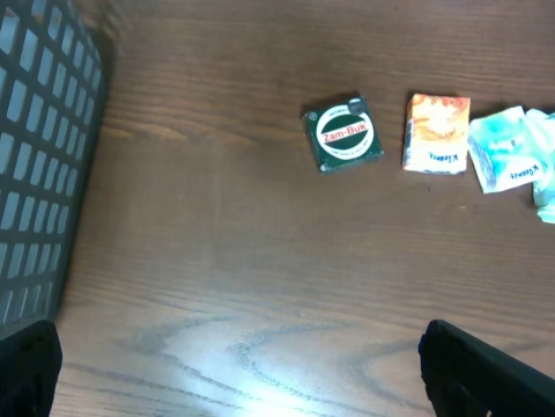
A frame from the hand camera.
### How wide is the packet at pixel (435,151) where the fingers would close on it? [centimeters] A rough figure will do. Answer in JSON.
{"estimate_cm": 6}

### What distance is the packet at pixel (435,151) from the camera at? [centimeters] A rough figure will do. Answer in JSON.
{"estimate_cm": 36}

